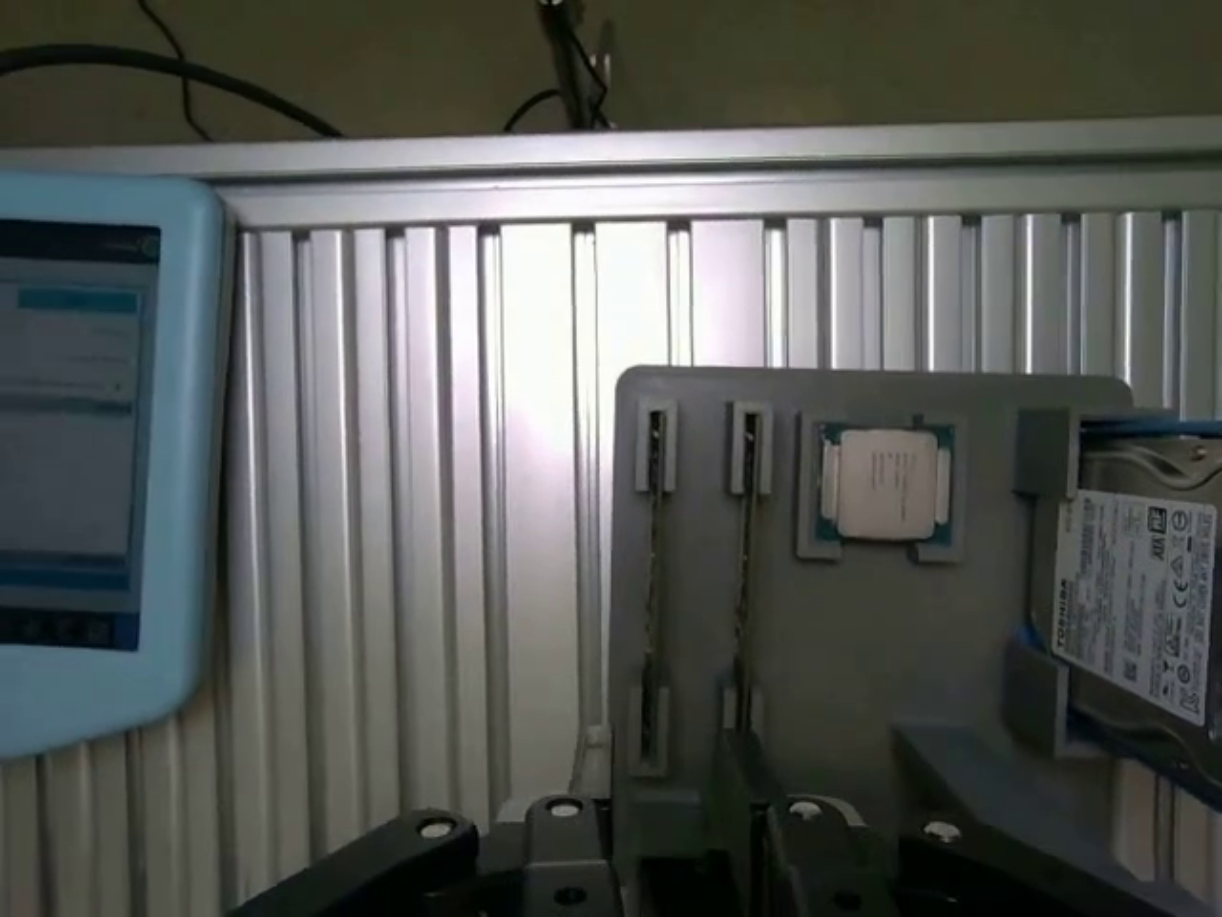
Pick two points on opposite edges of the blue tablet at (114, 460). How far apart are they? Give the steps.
Actual size ≈ 21.4 cm
Edges: (114, 176), (114, 730)
Apparent size = 730 - 176 = 554 px
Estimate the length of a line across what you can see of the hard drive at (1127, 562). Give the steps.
Actual size ≈ 10.8 cm
Edges: (1127, 423), (1127, 753)
Apparent size = 753 - 423 = 330 px
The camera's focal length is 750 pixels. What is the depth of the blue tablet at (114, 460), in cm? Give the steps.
Depth = focal length · actual size / apparent size = 750 · 21.4 / 554 = 29.0 cm
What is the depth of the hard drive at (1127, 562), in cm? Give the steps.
Depth = focal length · actual size / apparent size = 750 · 10.8 / 330 = 24.5 cm
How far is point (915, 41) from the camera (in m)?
1.153
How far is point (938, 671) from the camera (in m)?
0.303
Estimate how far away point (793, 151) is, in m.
0.309
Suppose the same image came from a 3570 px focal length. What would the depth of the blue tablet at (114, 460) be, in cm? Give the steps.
Depth = focal length · actual size / apparent size = 3570 · 21.4 / 554 = 137.9 cm
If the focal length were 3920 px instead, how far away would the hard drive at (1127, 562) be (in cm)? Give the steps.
Depth = focal length · actual size / apparent size = 3920 · 10.8 / 330 = 128.3 cm
